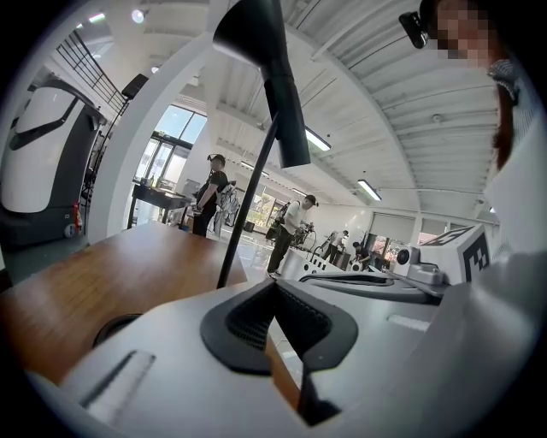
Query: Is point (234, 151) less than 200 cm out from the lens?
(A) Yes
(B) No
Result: B
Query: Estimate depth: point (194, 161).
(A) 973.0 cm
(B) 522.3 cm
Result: B
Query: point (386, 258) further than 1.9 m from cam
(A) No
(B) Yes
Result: B
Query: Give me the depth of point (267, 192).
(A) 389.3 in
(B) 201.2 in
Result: B
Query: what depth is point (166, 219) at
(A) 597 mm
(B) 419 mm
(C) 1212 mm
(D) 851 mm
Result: C
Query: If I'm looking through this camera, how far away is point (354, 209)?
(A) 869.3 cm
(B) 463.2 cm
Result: B
